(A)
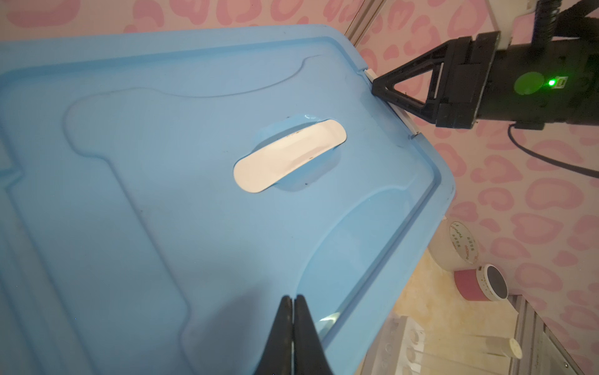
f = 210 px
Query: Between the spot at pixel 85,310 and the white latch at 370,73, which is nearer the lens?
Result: The spot at pixel 85,310
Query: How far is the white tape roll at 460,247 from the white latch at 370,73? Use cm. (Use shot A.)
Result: 38.6 centimeters
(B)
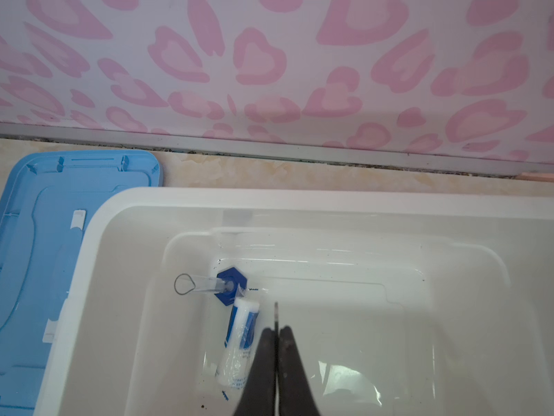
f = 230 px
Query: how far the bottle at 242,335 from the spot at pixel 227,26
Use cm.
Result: 29.0 centimeters
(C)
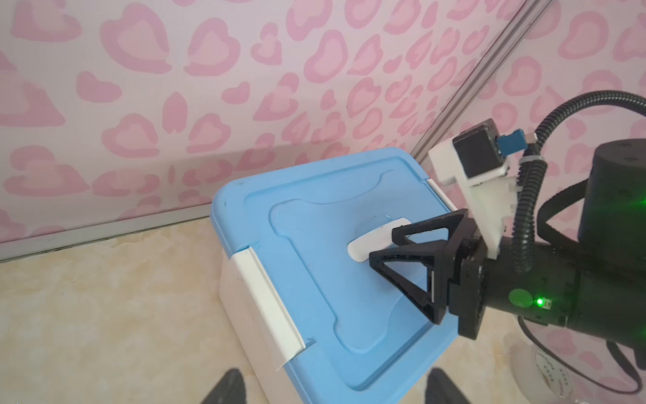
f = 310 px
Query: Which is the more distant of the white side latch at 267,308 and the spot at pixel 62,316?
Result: The spot at pixel 62,316
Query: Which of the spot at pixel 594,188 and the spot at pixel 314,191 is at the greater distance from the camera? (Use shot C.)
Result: The spot at pixel 314,191
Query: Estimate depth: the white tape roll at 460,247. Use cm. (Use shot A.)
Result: 42.3 centimeters
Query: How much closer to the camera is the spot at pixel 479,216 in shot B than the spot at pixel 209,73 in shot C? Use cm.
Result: 22.4 centimeters
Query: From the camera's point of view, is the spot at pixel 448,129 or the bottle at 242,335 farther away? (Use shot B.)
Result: The spot at pixel 448,129
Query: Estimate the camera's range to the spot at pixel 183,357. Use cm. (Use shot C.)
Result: 36.0 centimeters
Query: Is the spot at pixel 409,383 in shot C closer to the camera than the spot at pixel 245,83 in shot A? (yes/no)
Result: No
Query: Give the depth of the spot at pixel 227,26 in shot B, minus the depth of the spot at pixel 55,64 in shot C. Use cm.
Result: -6.9 centimeters
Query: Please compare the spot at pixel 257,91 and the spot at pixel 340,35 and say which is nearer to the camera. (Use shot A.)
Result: The spot at pixel 257,91
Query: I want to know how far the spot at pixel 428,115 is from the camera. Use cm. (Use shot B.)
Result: 27.8 centimeters
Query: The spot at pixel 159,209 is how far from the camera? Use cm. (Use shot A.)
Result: 10.8 centimeters
